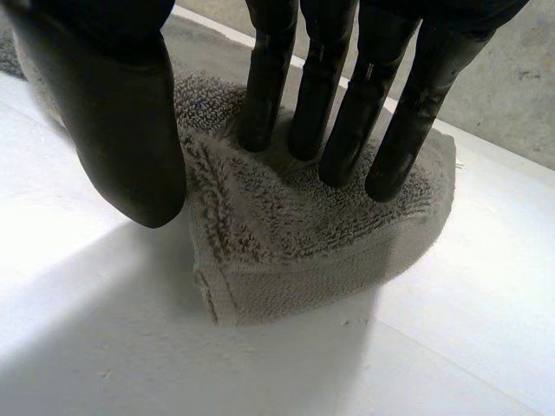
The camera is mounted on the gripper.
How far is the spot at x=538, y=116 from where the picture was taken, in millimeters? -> Estimated at 522 millimeters.
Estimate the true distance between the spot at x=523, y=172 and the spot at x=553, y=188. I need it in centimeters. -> About 4.1 centimeters, straight-line.
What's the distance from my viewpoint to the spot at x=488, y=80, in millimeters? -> About 529 millimeters from the camera.
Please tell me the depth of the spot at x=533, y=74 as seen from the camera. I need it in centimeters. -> The spot at x=533, y=74 sits about 50.5 centimeters away.
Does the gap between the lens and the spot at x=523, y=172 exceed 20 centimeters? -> yes
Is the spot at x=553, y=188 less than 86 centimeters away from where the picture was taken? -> yes
